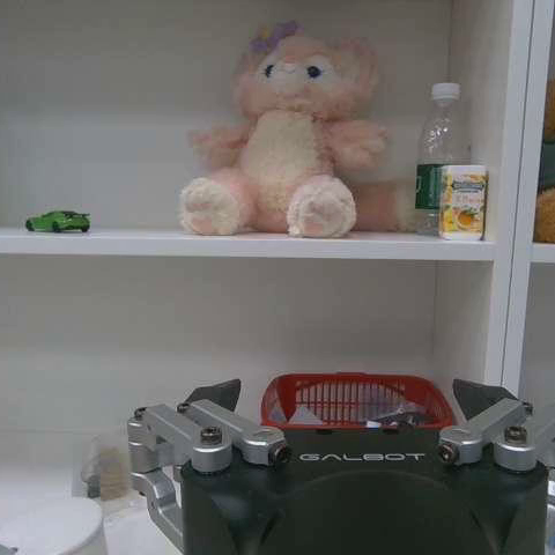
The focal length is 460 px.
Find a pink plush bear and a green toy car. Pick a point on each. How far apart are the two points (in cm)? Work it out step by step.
Pink plush bear: pixel (286, 139), depth ≈ 55.4 cm
Green toy car: pixel (58, 221), depth ≈ 51.3 cm
Difference across the image ≈ 27.5 cm
Depth difference = 55.4 - 51.3 = 4.1 cm
Distance = √(difference across the image² + depth difference²) = √(27.5² + 4.1²) = 27.8 cm
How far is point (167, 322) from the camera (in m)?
0.73
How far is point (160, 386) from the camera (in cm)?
74.8
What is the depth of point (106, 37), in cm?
65.5
